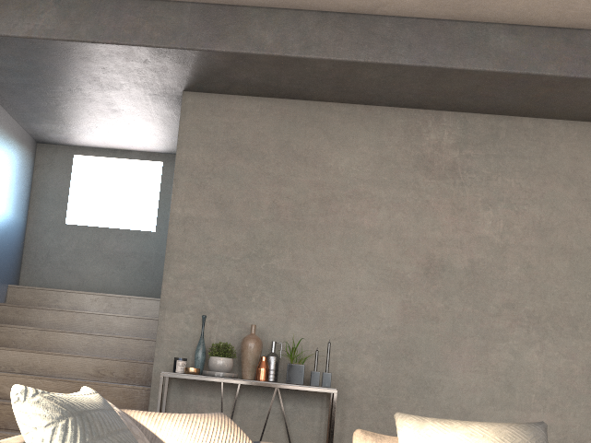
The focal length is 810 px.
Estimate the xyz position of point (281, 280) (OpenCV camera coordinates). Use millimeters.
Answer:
(-93, 395, 5438)

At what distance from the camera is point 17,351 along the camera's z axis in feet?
19.0

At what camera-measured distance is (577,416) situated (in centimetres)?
533

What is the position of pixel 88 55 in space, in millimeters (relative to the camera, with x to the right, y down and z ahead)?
(-1315, -1051, 5150)

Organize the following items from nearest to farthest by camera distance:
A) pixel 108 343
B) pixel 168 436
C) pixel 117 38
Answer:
pixel 168 436, pixel 117 38, pixel 108 343

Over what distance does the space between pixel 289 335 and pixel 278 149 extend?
4.17 ft

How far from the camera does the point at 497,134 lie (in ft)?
18.6

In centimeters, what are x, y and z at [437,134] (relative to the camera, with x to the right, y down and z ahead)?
(95, -58, 566)

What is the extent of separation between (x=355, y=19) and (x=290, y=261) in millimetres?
1586

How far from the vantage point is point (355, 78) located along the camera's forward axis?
5.23m

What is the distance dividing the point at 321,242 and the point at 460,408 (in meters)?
1.41

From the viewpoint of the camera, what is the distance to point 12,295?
6714 millimetres

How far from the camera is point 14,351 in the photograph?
19.0ft

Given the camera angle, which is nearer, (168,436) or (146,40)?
(168,436)

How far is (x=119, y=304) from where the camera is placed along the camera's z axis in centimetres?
673

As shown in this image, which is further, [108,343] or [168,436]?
[108,343]

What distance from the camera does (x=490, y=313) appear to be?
5.44m

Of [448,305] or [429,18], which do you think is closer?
[429,18]

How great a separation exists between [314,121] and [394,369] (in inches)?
69.4

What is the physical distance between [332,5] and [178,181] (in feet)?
5.08

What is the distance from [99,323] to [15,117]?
1826 millimetres

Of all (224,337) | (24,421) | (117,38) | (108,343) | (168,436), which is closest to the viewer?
(24,421)

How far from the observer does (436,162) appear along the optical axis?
563 centimetres
